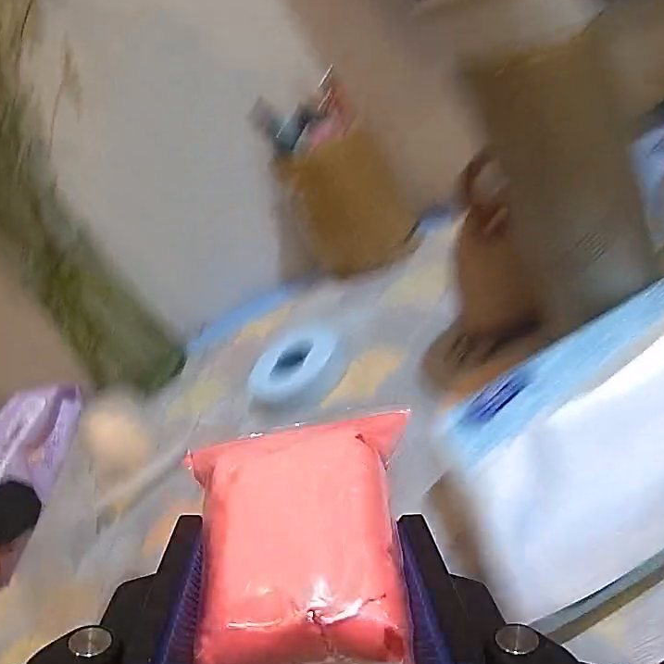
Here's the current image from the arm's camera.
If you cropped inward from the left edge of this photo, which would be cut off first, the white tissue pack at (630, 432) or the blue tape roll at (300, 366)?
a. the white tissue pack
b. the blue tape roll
b
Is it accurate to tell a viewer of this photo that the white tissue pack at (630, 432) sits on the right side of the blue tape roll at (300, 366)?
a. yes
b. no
a
